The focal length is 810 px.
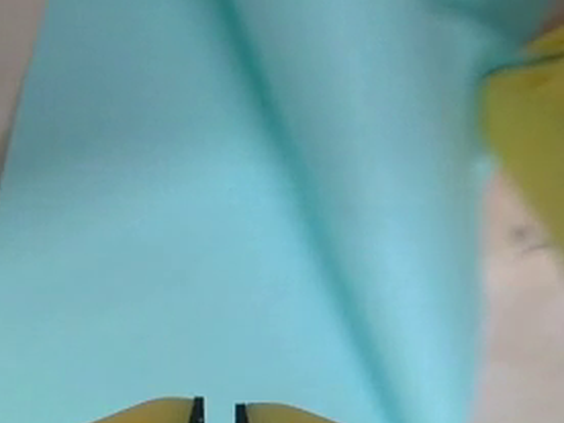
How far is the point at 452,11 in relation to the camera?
15.4 cm

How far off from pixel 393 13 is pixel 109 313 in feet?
0.25

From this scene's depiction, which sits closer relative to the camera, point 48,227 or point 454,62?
point 48,227

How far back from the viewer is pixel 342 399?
16.9 cm

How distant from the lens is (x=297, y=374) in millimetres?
163

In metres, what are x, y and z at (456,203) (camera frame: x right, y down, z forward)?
(0.035, -0.002, 0.167)

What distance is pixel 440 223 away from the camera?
16.7 centimetres

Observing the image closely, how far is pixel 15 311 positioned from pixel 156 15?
2.16 inches

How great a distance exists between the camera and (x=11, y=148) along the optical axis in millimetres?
125

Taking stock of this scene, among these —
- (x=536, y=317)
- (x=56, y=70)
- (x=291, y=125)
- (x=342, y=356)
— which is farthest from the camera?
(x=536, y=317)

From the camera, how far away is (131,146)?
13.4cm

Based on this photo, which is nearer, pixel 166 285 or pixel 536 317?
pixel 166 285

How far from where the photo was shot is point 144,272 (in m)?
0.14

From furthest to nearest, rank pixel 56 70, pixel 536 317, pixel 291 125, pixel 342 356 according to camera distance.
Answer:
pixel 536 317, pixel 342 356, pixel 291 125, pixel 56 70

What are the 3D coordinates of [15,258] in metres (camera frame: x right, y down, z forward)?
(-0.044, 0.008, 0.131)

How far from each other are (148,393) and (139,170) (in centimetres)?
4.2

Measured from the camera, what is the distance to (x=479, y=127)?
0.17 m

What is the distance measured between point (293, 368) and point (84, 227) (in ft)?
0.17

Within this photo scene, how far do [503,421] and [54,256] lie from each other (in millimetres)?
113

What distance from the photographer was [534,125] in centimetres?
14.2

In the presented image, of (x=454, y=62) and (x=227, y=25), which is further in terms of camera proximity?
(x=454, y=62)

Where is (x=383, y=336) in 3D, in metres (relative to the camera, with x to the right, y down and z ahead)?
(0.020, 0.025, 0.169)
